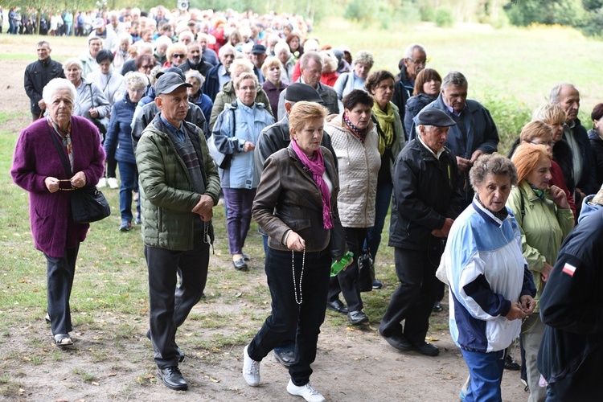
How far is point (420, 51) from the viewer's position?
20.8 metres

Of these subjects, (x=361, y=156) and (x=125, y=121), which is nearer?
(x=361, y=156)

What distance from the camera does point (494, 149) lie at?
15463 millimetres

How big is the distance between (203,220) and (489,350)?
283cm

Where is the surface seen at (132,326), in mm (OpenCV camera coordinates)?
(-1549, 1151, 13549)

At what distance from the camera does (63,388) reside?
10911 millimetres

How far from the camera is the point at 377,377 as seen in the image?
12162 mm

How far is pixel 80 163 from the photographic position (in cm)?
1261

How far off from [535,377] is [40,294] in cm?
607

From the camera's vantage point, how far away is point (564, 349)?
7.76m

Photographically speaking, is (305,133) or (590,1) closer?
(305,133)

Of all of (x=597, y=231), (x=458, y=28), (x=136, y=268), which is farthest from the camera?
(x=458, y=28)

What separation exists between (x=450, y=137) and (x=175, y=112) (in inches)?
194

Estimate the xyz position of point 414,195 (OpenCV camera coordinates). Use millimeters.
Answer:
(953, -44, 12494)

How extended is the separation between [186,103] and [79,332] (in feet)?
9.97

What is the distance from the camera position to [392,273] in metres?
17.9

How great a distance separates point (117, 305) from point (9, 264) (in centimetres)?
268

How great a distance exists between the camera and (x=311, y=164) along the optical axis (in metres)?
10.7

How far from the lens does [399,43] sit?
69.5m

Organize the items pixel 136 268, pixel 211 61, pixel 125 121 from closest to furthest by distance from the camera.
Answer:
pixel 136 268, pixel 125 121, pixel 211 61

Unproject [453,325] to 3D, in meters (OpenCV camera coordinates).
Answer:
(0.99, 0.81, 9.66)

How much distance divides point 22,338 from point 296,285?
10.4ft

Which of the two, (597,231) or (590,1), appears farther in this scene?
(590,1)
